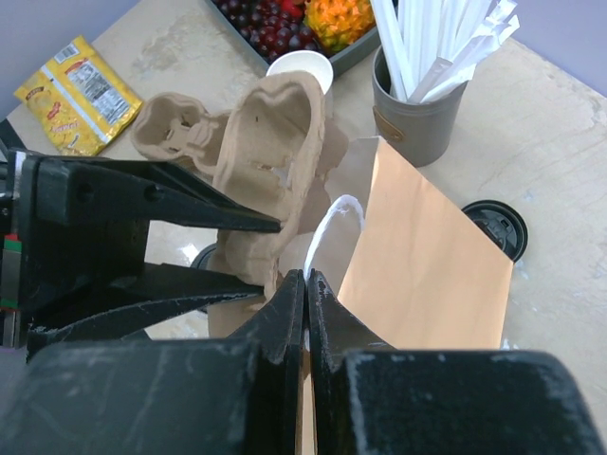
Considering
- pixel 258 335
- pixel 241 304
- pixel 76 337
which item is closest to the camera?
pixel 258 335

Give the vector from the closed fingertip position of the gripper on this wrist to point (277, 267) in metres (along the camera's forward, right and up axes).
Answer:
(0.056, -0.017, -0.001)

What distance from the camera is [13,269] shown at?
0.454 feet

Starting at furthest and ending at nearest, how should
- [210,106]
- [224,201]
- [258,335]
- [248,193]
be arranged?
[210,106], [248,193], [224,201], [258,335]

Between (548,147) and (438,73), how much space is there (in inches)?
11.00

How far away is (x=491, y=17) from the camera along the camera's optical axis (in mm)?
316

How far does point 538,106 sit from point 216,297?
533 mm

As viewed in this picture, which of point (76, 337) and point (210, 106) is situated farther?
point (210, 106)

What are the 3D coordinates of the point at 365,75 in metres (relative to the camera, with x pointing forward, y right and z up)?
(0.586, 0.086, 0.249)

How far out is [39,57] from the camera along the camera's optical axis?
2.313 feet

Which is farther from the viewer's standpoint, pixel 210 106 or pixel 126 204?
pixel 210 106

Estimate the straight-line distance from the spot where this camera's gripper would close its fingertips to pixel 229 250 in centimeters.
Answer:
10.0

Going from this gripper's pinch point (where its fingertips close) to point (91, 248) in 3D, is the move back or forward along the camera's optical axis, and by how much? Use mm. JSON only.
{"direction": "forward", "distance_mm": 24}

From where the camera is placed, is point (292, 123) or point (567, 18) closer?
point (292, 123)

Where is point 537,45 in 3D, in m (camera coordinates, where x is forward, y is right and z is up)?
(0.539, 0.331, 0.276)

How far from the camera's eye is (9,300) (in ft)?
0.462

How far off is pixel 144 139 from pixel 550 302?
59.9 centimetres

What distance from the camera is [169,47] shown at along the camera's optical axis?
2.234 ft

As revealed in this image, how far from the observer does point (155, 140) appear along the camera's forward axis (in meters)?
0.572

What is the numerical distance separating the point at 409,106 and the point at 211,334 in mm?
299

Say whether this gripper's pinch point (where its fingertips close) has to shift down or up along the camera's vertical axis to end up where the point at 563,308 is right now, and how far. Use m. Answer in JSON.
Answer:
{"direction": "down", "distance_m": 0.074}

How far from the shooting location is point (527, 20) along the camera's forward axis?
0.527 metres

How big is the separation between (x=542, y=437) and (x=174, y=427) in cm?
2.9

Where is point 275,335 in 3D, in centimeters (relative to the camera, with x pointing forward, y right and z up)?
(8.2, -0.8, -2.2)

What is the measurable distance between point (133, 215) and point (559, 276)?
1.615 ft

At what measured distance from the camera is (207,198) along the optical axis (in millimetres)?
220

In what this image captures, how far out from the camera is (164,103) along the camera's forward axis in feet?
1.838
